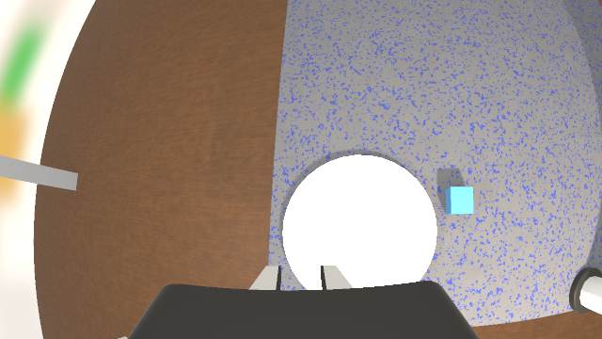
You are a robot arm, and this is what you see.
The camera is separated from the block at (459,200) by 35.8 centimeters.
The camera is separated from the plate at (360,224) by 43.4 centimeters.
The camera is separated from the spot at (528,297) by 31.3 centimeters.
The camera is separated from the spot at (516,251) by 33.9 centimeters.
